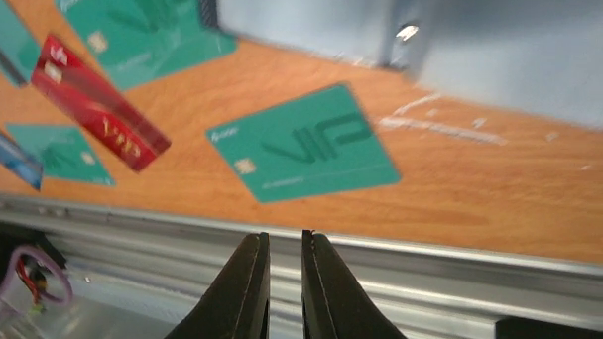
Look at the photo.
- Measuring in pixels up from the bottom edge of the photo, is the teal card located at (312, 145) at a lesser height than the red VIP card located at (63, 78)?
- yes
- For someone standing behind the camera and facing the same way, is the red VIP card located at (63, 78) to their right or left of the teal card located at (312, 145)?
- left
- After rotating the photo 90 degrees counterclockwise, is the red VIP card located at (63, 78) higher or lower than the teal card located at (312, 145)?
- lower
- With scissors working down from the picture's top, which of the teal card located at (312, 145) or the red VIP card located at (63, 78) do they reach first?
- the red VIP card
